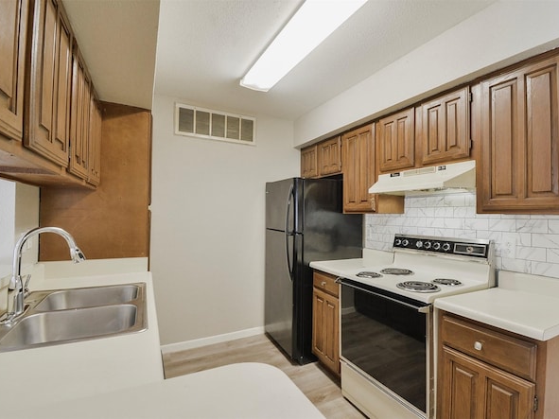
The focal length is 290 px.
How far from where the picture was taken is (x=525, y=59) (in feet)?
4.78

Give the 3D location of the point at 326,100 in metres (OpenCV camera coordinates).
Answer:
(0.47, -1.08, 2.84)

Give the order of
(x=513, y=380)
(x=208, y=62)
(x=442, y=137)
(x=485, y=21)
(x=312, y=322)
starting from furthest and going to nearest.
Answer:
1. (x=312, y=322)
2. (x=208, y=62)
3. (x=442, y=137)
4. (x=485, y=21)
5. (x=513, y=380)

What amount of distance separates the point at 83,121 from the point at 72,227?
854mm

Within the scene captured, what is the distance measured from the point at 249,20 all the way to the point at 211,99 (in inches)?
50.5

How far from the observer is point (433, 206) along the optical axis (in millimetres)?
2242

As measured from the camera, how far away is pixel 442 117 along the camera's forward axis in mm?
1863

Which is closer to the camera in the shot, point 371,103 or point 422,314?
point 422,314

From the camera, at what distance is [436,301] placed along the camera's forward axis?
1506 mm

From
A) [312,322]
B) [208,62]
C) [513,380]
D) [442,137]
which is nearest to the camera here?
[513,380]

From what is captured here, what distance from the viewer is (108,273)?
2.09 meters

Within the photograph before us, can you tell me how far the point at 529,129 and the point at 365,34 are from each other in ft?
3.52

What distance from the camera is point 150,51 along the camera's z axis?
4.37 feet

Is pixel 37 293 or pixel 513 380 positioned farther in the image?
pixel 37 293

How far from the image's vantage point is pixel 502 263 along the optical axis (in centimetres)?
179

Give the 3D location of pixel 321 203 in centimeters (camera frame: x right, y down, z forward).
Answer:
(40, -5, 274)

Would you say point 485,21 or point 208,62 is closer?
point 485,21

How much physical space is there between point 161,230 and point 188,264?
0.44m

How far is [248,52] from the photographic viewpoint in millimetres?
2044

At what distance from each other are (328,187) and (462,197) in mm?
1139

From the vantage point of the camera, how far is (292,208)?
2.70 metres

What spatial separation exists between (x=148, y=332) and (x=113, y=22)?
121cm

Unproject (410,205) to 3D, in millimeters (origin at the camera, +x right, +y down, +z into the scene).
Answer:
(1138, -33, 2460)
